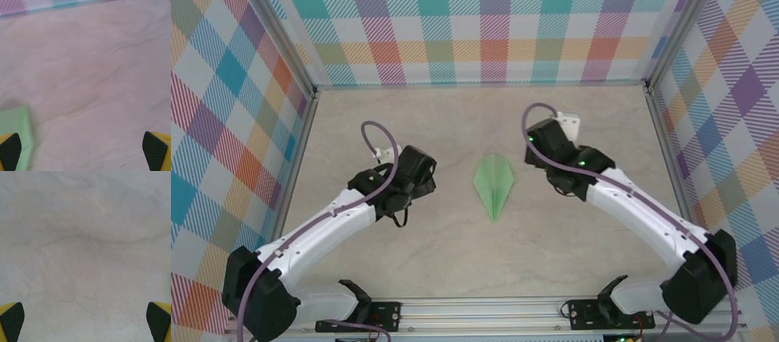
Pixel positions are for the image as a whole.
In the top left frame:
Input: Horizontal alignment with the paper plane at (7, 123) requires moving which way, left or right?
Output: left
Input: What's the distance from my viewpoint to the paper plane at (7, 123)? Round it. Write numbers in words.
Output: twelve inches
